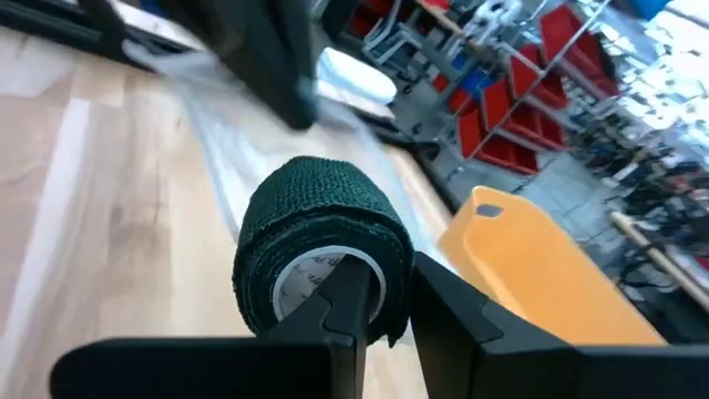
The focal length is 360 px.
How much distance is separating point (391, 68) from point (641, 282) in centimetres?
270.8

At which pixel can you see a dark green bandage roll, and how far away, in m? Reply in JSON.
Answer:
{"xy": [318, 243], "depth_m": 0.088}

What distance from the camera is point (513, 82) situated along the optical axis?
2866 millimetres

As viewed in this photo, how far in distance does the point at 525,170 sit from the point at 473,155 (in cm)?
83.4

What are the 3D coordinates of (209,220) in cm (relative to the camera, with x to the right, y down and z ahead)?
(-13.8, 1.7, 33.6)

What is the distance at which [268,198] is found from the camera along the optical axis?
0.327 ft

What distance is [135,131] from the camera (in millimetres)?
367

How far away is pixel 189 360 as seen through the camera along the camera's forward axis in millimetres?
34

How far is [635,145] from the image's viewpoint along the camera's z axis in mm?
3806

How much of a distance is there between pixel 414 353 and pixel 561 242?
0.889ft

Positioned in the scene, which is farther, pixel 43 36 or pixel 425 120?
pixel 425 120

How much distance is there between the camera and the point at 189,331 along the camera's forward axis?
25.5 centimetres

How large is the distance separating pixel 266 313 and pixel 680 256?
2775mm

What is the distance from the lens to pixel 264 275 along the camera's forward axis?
3.49 inches

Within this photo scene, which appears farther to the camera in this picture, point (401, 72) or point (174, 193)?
point (401, 72)

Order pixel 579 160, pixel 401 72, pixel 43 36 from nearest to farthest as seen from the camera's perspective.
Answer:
1. pixel 43 36
2. pixel 401 72
3. pixel 579 160

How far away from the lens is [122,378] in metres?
0.035

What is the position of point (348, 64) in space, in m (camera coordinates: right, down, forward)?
(-0.041, -0.700, 1.827)
